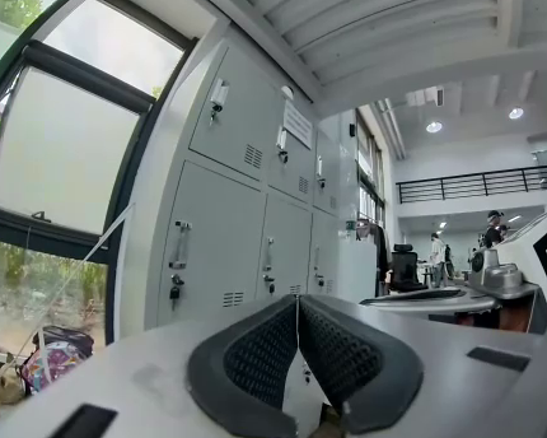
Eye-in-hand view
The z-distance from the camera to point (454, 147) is 433.9 centimeters.
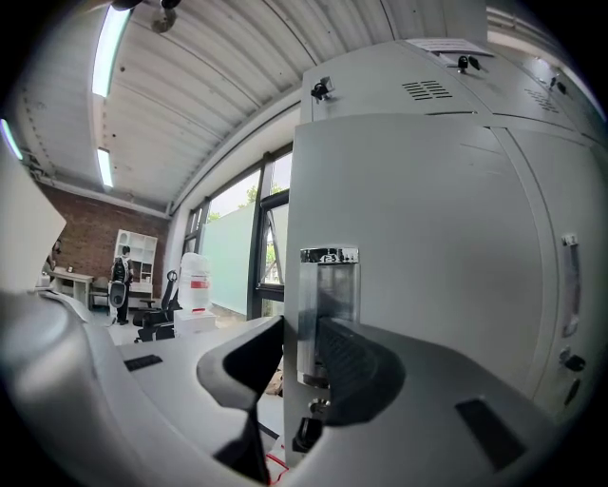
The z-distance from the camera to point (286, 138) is 129.9 centimeters.
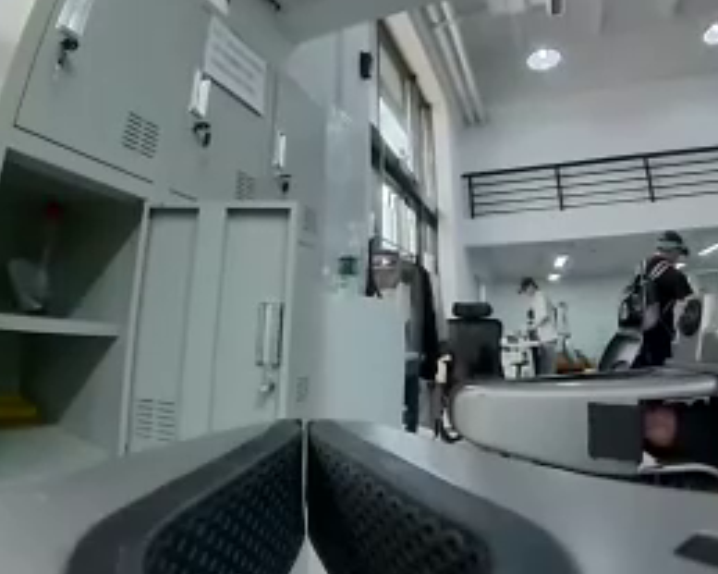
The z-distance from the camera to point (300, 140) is 107.7 centimeters.
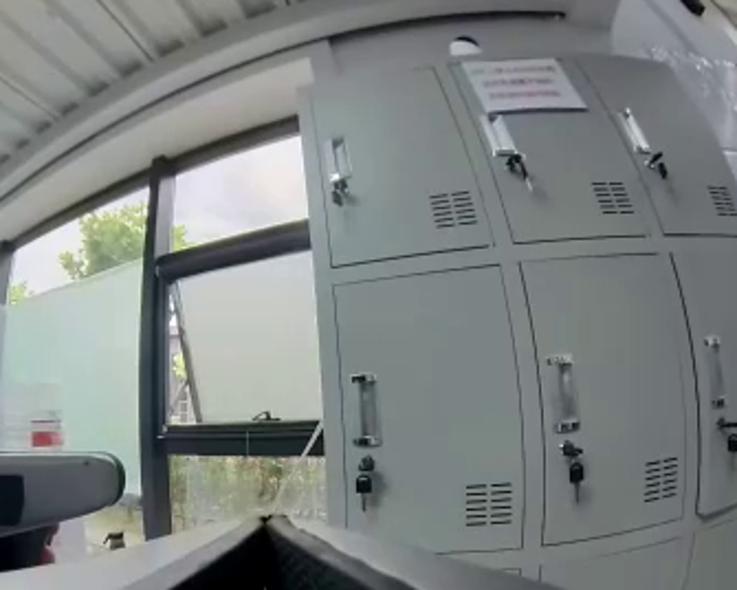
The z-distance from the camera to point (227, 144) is 158.7 centimeters.
